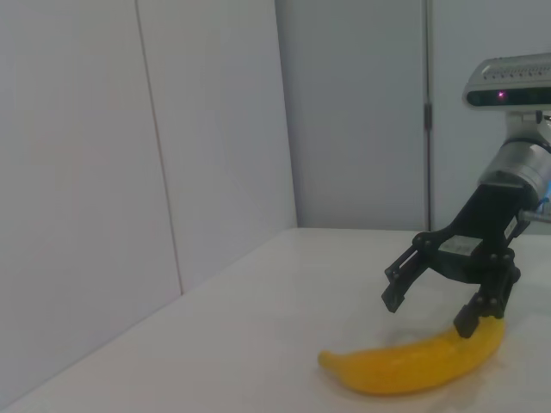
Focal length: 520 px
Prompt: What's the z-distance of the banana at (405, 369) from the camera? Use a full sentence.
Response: The z-distance from the camera to the banana at (405, 369) is 42.2 centimeters.

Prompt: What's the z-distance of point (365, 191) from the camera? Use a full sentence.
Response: The z-distance from the camera to point (365, 191) is 93.0 centimeters.

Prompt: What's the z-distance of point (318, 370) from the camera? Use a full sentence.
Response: The z-distance from the camera to point (318, 370) is 47.7 centimeters.

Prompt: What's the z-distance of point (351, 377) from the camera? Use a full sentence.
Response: The z-distance from the camera to point (351, 377) is 43.4 centimeters.

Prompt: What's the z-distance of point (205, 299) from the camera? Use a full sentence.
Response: The z-distance from the camera to point (205, 299) is 66.6 centimeters.

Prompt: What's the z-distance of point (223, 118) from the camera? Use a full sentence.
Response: The z-distance from the camera to point (223, 118) is 77.1 centimeters.

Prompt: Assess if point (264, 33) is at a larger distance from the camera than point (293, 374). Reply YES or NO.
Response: YES

